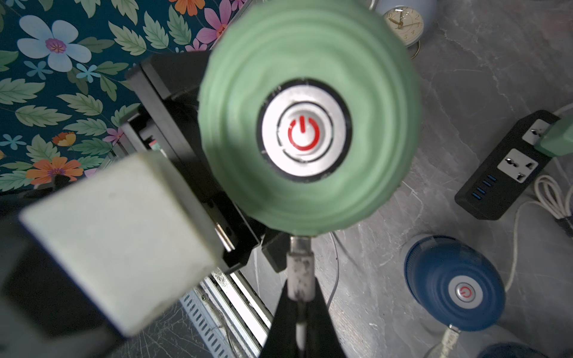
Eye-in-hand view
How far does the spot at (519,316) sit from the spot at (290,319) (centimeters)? 39.7
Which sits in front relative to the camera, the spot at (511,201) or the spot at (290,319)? spot at (290,319)
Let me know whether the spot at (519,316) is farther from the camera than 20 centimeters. Yes
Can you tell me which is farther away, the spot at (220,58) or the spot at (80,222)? spot at (220,58)
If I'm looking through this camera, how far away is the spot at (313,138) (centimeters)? 6.7
